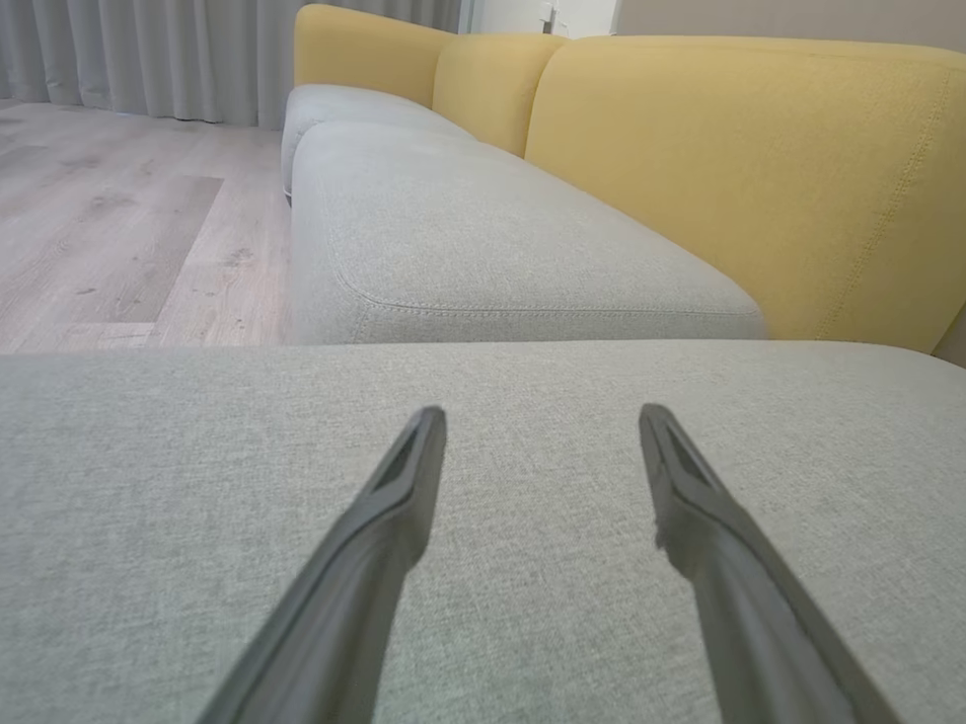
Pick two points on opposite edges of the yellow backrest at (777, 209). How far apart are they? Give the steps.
Real size ≈ 42.0 cm
Endpoints: (768, 321), (793, 40)
Size in pixels = sqrt((793 - 768)^2 + (321 - 40)^2) = 282 px
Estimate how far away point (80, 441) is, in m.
0.176
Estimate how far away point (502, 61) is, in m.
1.555
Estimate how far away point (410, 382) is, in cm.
25.3
